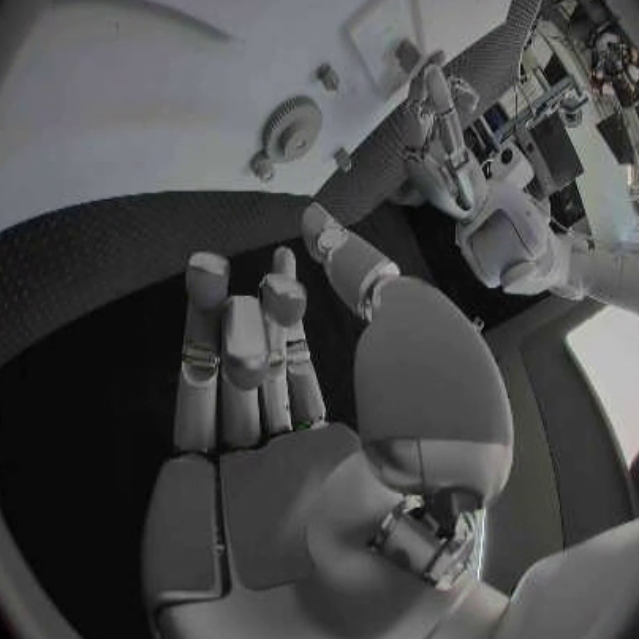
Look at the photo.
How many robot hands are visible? Two robot hands are visible.
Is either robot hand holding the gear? No, the gear is resting on the pale surface.
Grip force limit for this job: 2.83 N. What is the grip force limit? 2.83 N
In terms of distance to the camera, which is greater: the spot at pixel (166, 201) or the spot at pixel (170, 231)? the spot at pixel (170, 231)
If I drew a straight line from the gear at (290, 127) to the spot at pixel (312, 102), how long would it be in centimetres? 2.8 centimeters
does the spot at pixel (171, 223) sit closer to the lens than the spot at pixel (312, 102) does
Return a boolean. false
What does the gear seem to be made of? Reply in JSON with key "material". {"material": "plastic"}
